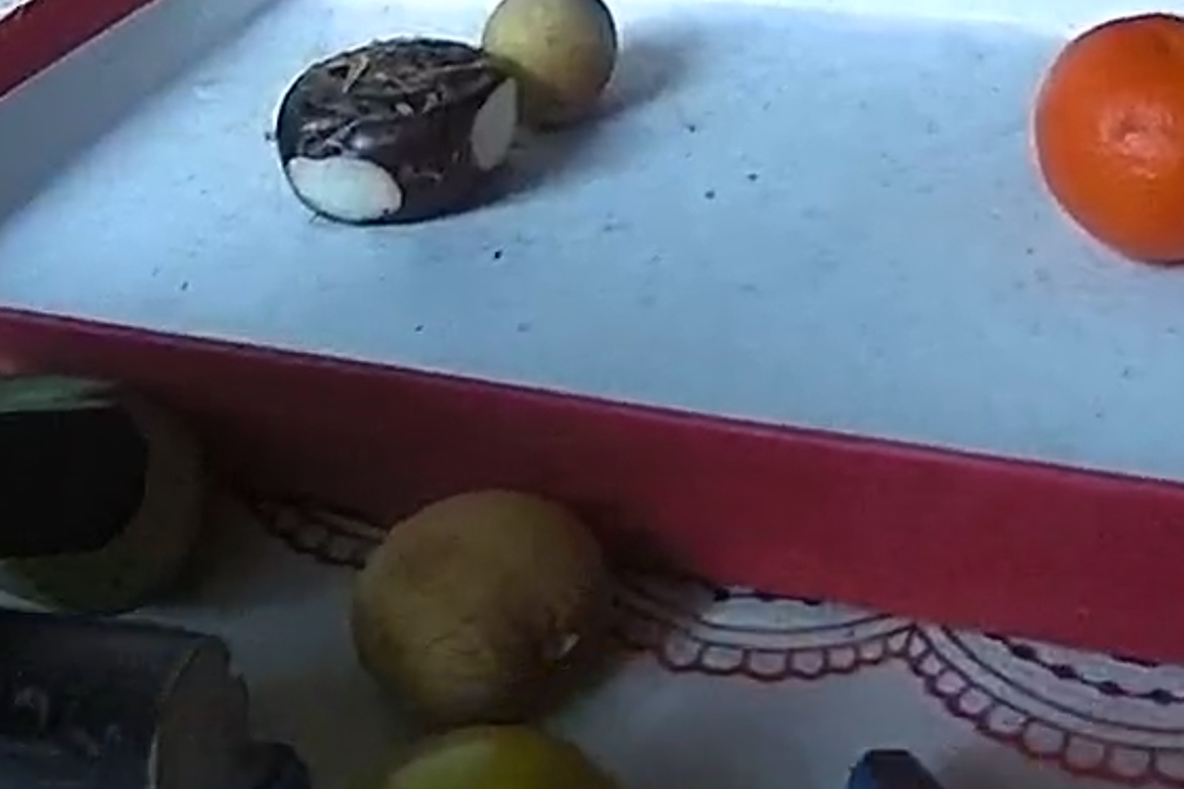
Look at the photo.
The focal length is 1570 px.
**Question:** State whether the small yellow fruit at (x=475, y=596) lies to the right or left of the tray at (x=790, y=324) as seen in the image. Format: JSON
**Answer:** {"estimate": "left"}

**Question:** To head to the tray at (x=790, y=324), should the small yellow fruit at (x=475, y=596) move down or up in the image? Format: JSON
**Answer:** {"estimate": "up"}

